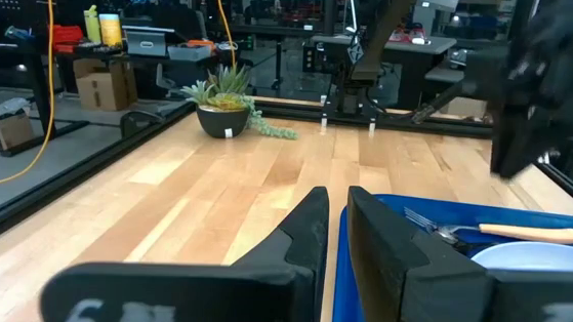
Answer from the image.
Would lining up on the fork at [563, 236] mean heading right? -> yes
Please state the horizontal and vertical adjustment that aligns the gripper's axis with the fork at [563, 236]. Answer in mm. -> Move 295 mm right and 182 mm down.
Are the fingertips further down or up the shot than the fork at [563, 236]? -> The fingertips are further up in the shot.
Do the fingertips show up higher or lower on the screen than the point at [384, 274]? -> The fingertips are higher in the image.
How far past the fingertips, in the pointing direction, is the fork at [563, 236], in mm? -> The fork at [563, 236]: 233 mm.
